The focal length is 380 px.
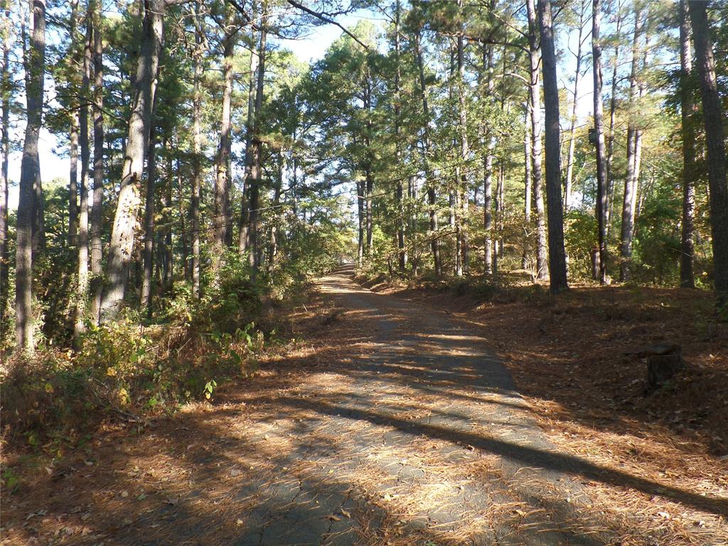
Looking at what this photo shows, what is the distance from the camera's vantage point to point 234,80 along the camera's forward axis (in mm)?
15500

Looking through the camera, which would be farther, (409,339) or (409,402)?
(409,339)

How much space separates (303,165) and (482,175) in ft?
30.8

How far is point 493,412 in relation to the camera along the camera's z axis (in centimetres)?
431

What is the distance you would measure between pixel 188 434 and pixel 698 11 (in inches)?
406

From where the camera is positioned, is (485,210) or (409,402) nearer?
(409,402)

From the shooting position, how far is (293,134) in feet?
57.2

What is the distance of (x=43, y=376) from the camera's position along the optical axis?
4.66 m

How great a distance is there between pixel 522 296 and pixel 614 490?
9010mm

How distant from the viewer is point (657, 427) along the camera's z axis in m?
3.89

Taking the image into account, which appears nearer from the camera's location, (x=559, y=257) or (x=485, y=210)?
(x=559, y=257)

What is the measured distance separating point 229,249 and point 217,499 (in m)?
8.37

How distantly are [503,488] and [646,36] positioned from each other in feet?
61.9

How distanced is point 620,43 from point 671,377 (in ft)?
51.3

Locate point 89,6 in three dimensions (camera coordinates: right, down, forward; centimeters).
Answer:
(-805, -782, 1120)

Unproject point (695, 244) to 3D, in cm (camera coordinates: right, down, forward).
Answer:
(1418, -123, 1634)

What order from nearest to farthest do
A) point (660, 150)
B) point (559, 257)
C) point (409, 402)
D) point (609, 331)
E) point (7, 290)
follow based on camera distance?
1. point (409, 402)
2. point (609, 331)
3. point (559, 257)
4. point (7, 290)
5. point (660, 150)

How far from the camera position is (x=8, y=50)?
43.3ft

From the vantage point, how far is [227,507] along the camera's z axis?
2826 mm

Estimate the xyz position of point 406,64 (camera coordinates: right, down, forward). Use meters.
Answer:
(2.37, -11.69, 21.42)

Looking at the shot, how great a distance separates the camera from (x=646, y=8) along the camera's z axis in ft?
42.8

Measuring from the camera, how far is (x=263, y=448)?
381 centimetres

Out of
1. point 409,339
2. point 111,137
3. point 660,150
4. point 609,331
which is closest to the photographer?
point 609,331
